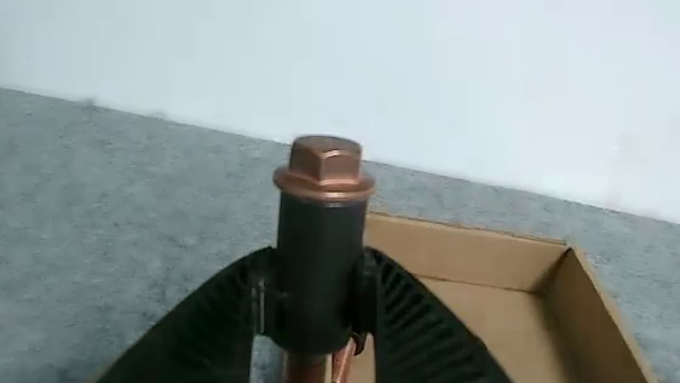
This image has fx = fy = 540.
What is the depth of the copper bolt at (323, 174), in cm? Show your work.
Actual size ≈ 1.4 cm
Endpoints: (323, 136), (323, 200)
Apparent size = 200 − 136 = 64 px
Depth = focal length × actual size / apparent size = 540 × 1.4 / 64 = 11.8 cm
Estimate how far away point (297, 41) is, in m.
0.44
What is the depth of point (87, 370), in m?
0.25
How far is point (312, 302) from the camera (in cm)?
11.8
